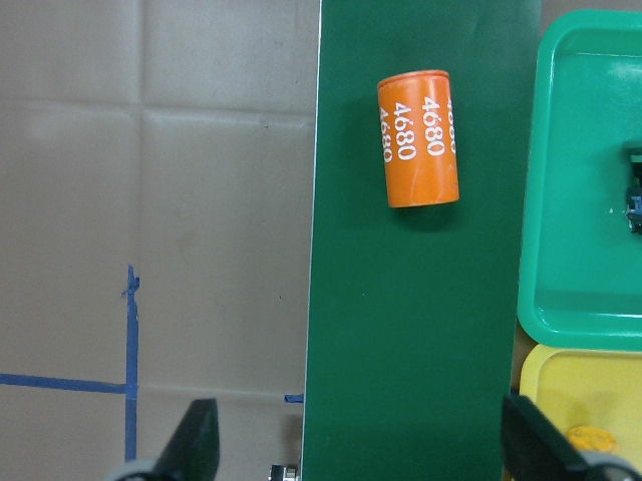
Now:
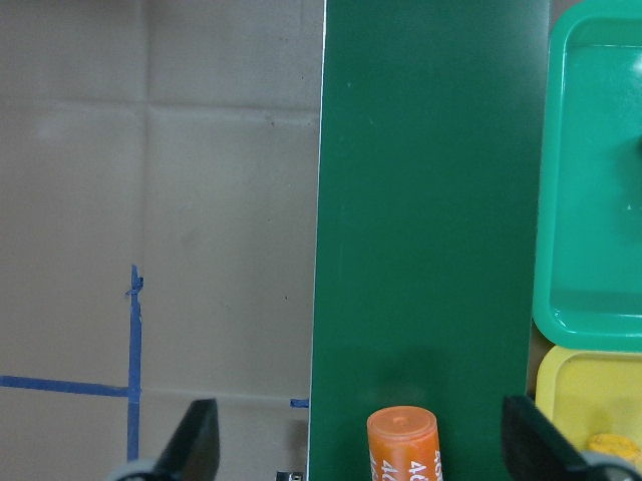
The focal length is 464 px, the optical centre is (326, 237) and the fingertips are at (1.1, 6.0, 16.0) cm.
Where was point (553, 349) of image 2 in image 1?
[536, 347]
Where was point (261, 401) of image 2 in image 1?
[256, 397]
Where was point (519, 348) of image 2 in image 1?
[504, 348]
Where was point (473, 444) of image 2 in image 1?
[461, 439]
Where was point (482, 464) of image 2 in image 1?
[469, 458]
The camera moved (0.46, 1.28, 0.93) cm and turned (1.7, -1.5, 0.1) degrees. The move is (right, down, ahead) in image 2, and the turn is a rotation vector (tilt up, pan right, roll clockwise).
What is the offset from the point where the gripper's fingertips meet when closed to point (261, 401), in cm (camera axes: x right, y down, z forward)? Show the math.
Match in image 1: (256, 397)
Lens distortion: small
Corrected for the turn = (256, 397) rotated by (-1.7, 1.5, -0.1) degrees = (268, 412)
Parallax in y = 412 − 401 = 11 px
Pixels from centre = 412 − 237 = 175 px
Depth = (focal length × move down − pixels from centre × move ahead) ÷ parallax = (464 × 1.28 − 175 × 0.93) ÷ 11 = (593.92 − 162.75) ÷ 11 = 431.17 ÷ 11 = 39.2 cm
Right of the camera = (x − centre x) × depth ÷ focal length = (261 − 326) × 39.2 ÷ 464 = -5.5 cm
Down from the camera = (y − centre y) × depth ÷ focal length = (401 − 237) × 39.2 ÷ 464 = 13.9 cm
Offset = (right, down, depth) − fingertips = (-5.5, 13.9, 39.2) − (1.1, 6.0, 16.0) = (-6.6, 7.9, 23.2) cm
Between the fingers? no
